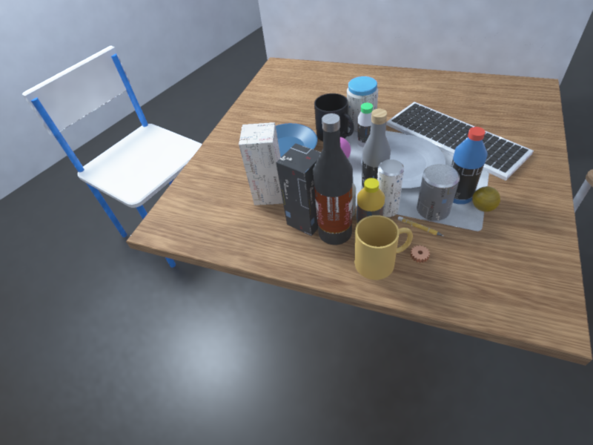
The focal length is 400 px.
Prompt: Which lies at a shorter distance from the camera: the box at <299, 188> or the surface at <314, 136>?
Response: The box at <299, 188>.

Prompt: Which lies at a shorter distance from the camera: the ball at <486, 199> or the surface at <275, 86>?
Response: The ball at <486, 199>.

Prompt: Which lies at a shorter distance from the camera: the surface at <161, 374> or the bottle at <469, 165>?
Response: The bottle at <469, 165>.

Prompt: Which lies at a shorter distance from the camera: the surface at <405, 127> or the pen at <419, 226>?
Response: The pen at <419, 226>.

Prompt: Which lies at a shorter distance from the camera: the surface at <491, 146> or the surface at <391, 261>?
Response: The surface at <391, 261>.

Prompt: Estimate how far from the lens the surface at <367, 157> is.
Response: About 849 mm.

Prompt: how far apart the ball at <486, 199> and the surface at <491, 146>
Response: About 235 mm.

